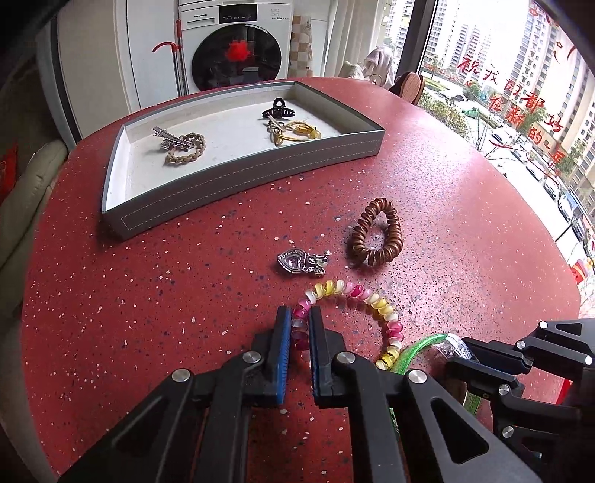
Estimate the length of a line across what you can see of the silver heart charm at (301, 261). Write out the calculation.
True size ≈ 3.3 cm
Edges: (278, 260), (327, 263)
Size in pixels = √((327 − 278)² + (263 − 260)²) = 49 px
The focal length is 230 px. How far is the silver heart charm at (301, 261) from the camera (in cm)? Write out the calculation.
Distance from the camera = focal length × true size / size in pixels = 230 × 3.3 / 49 = 15.5 cm
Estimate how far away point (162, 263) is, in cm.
15.0
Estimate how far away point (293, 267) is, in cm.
15.2
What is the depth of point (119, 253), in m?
0.15
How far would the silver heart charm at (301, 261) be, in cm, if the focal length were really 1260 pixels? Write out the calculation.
Distance from the camera = focal length × true size / size in pixels = 1260 × 3.3 / 49 = 84.9 cm
